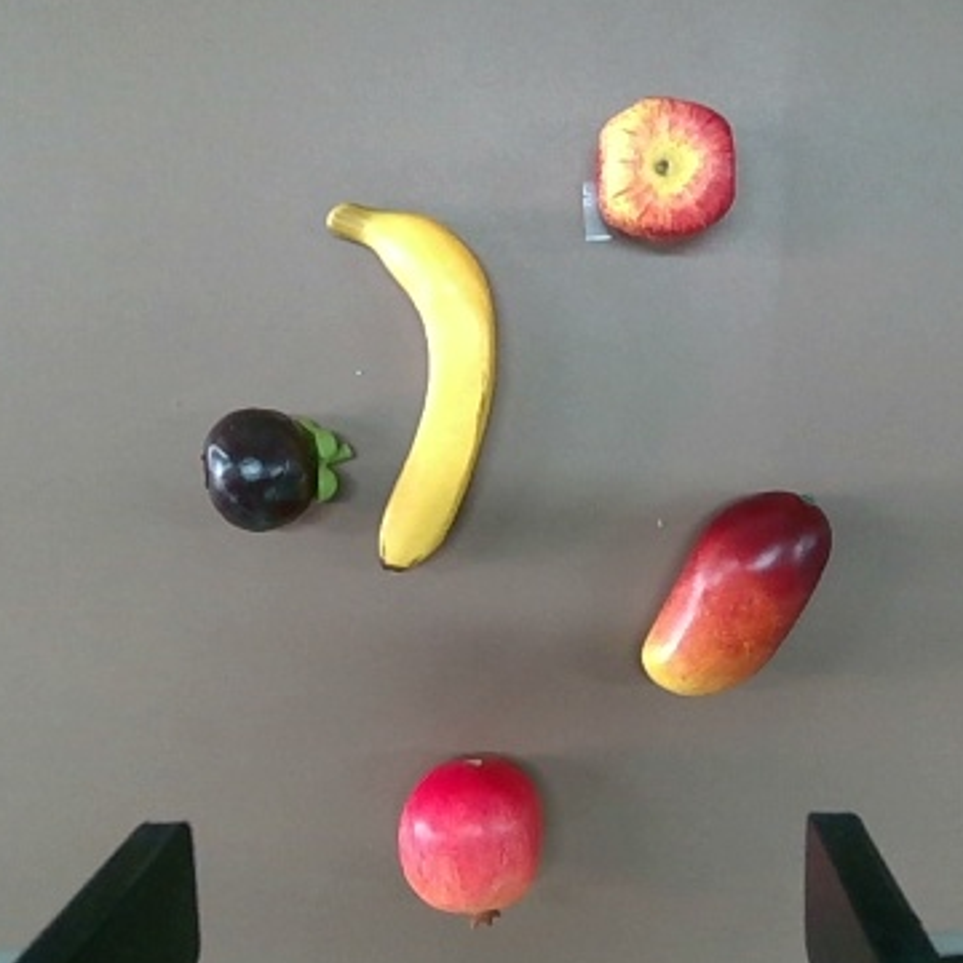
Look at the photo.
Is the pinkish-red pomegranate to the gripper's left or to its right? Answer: Left.
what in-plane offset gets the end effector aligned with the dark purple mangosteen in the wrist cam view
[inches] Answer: Left by 5.6 in, up by 0.9 in.
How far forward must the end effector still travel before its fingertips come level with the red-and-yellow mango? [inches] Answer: 13.5 in.
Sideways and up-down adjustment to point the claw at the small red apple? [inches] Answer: Right by 2.0 in, up by 6.5 in.
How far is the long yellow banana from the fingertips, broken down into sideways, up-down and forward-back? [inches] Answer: Left by 2.3 in, up by 2.8 in, forward by 14.4 in.
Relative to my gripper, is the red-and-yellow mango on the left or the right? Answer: Right.
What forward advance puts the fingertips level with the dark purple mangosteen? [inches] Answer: 13.8 in.
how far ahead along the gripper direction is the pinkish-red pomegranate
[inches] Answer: 13.7 in.
